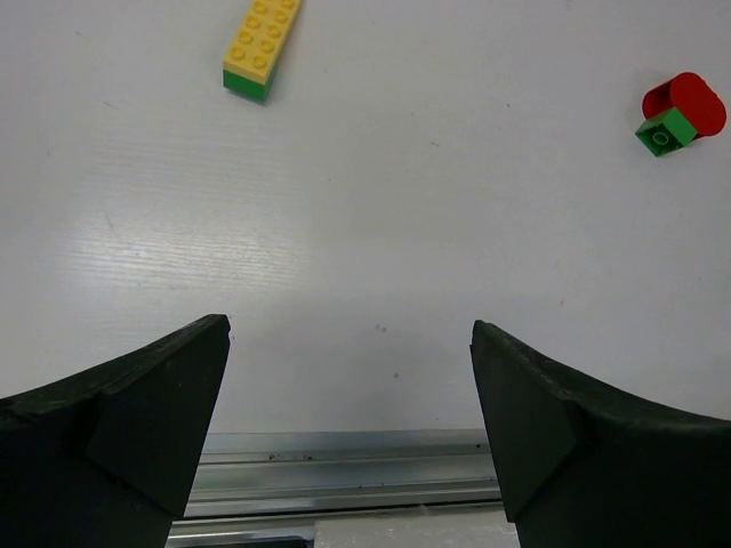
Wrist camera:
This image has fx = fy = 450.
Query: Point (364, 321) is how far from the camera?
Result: 0.362 m
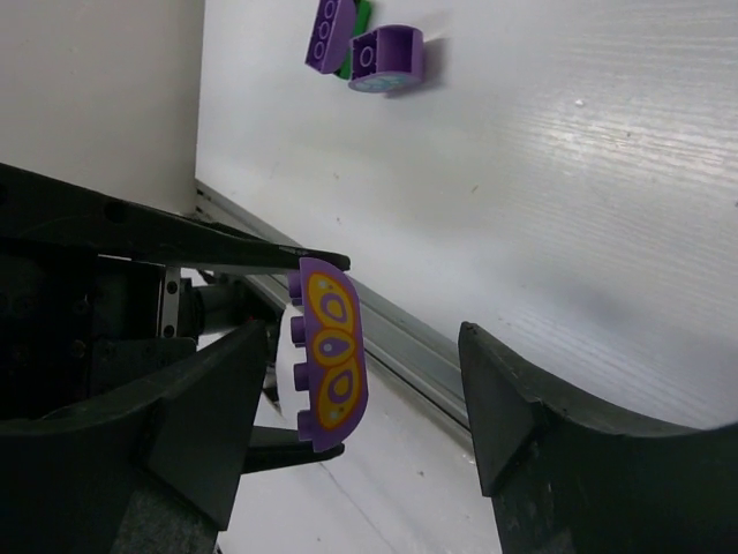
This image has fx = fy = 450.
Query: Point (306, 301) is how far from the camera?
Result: 0.149 m
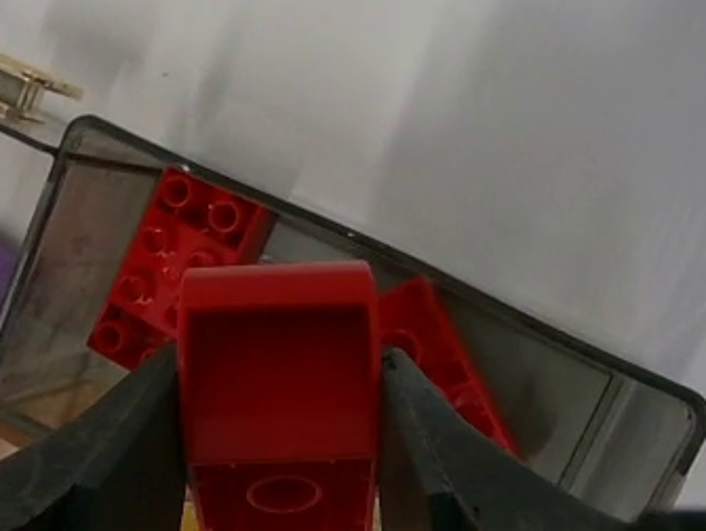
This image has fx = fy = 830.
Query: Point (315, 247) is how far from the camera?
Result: 0.248 m
